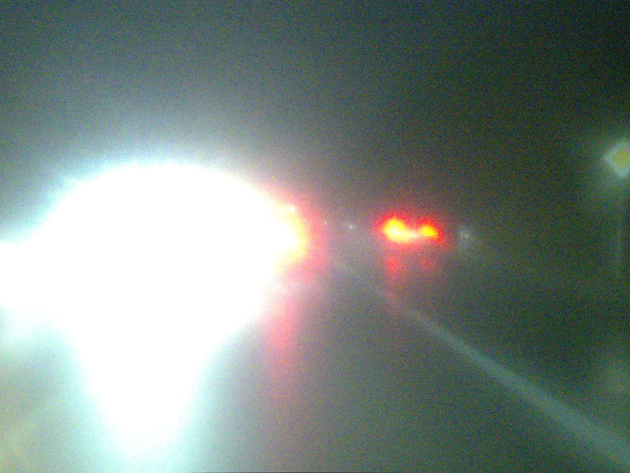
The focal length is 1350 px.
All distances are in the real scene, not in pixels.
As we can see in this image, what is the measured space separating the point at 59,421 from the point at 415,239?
41243 mm

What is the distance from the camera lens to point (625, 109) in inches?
1061

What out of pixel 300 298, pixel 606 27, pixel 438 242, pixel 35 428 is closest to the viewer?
pixel 35 428

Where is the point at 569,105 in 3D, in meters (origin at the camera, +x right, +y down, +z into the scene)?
(5.11, -2.61, 27.18)

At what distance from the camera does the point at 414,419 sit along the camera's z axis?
10.4 m

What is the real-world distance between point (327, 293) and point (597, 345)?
581 centimetres

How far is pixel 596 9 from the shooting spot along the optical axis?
26819 millimetres

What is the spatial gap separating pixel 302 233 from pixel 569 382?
6.42 meters

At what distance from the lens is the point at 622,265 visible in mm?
27043

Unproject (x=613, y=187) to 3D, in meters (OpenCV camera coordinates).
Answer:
(5.98, -0.98, 27.10)

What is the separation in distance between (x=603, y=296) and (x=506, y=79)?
4746 mm

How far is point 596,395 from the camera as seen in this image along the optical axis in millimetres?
27088

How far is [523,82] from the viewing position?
2722 centimetres

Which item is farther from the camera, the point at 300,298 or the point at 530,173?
the point at 530,173

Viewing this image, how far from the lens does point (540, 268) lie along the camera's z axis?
89.8ft

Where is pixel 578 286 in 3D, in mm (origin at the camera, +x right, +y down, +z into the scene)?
(5291, 1001, 27202)

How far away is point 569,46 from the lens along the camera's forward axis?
88.5 ft

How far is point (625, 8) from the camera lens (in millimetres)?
26693

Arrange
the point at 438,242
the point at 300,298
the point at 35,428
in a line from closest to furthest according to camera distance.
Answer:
the point at 35,428, the point at 300,298, the point at 438,242

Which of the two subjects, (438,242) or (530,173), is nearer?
(530,173)

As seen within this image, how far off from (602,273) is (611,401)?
8.39ft

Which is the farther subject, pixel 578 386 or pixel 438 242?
pixel 438 242

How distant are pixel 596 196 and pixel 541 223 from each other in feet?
3.95
